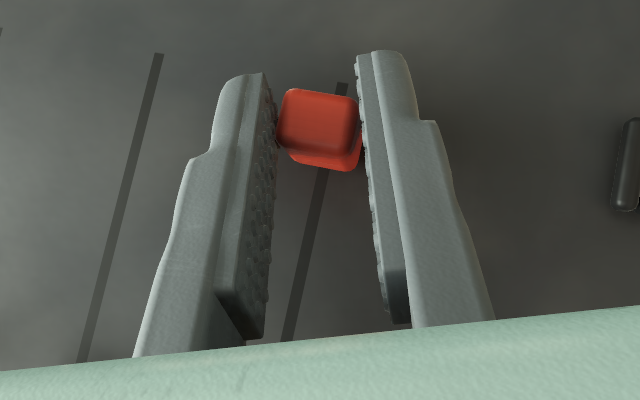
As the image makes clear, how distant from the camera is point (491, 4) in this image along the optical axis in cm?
12.9

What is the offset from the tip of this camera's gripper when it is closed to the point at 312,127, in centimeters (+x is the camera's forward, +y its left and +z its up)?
(-2.3, 0.1, -2.3)

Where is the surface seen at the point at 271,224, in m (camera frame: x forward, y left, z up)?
(0.095, 0.010, -0.005)

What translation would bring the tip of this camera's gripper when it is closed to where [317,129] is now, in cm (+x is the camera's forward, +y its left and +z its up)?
(-2.3, 0.0, -2.4)

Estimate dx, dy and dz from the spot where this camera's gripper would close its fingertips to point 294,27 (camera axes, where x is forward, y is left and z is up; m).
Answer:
(0.007, 0.006, 0.009)

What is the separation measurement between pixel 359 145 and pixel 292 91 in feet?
0.075

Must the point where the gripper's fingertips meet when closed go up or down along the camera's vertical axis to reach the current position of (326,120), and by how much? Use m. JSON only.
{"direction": "down", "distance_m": 0.022}

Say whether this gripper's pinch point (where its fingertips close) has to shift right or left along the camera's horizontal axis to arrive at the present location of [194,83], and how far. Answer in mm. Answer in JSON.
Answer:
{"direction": "left", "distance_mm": 35}

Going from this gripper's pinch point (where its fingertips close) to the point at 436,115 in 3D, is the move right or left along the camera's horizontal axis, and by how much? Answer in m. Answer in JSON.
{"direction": "right", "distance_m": 0.032}

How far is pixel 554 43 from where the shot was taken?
12.5cm

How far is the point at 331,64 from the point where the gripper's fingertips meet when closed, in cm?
0.6

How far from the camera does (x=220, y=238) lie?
0.077 meters

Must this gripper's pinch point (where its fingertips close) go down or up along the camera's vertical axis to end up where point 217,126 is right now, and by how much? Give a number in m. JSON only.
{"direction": "down", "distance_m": 0.024}

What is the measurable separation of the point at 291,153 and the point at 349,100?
0.019 meters

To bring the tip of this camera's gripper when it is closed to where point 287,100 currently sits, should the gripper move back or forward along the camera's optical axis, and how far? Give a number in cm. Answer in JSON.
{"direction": "back", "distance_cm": 2.1}

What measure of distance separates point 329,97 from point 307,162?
0.072 ft

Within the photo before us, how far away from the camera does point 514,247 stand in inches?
4.75

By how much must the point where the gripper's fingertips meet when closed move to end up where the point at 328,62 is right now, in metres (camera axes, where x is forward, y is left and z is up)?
(0.004, -0.003, -0.001)

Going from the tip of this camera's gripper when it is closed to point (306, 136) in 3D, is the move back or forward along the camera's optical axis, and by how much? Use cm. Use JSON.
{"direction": "back", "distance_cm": 2.3}

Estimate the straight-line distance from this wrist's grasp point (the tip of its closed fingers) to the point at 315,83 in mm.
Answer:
8
